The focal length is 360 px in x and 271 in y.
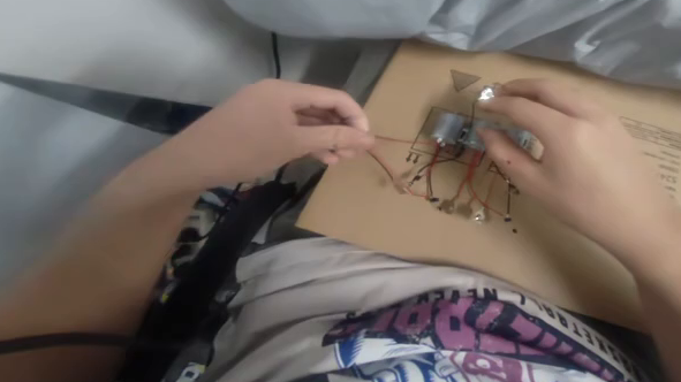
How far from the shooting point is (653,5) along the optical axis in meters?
0.166

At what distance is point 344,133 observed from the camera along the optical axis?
0.254 m

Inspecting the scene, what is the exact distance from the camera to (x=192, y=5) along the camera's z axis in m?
0.425

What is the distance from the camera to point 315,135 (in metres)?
0.252

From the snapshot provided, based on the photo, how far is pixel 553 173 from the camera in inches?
7.61

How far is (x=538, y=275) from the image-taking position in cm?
30.2

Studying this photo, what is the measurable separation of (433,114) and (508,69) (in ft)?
0.325

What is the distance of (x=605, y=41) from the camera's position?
8.86 inches

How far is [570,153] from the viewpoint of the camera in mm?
180

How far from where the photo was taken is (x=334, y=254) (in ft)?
1.133

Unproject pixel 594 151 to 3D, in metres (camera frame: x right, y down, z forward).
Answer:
(0.134, -0.024, 0.173)

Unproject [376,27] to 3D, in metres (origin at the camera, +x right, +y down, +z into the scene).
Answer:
(0.024, -0.170, 0.260)

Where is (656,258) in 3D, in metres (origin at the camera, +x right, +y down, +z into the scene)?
(0.159, 0.048, 0.174)
